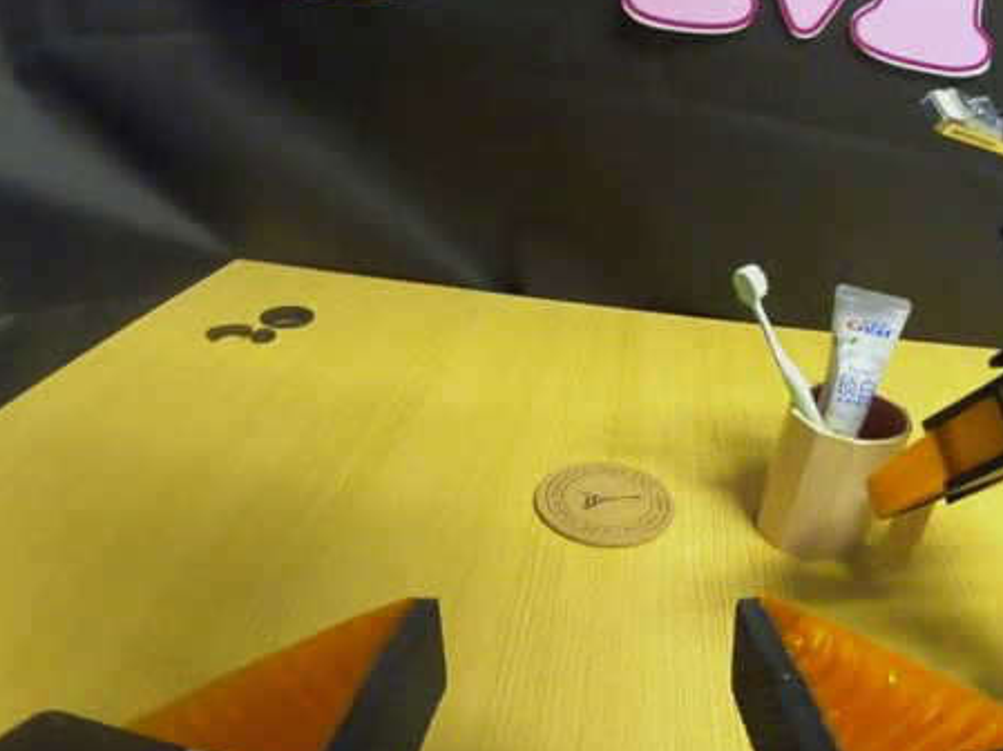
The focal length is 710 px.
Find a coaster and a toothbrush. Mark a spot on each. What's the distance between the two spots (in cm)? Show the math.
Coaster: at (597, 497), depth ≈ 44.7 cm
Toothbrush: at (807, 407), depth ≈ 38.9 cm
Gap across the image ≈ 14.2 cm
Depth gap = 44.7 - 38.9 = 5.8 cm
Total distance = √(gap across the image² + depth gap²) = √(14.2² + 5.8²) = 15.3 cm
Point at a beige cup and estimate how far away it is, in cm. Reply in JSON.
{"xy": [816, 519], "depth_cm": 39.1}
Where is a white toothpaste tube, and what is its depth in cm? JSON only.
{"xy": [865, 314], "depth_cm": 40.2}
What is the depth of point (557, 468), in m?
0.474
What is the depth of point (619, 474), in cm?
47.5
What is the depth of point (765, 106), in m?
0.643
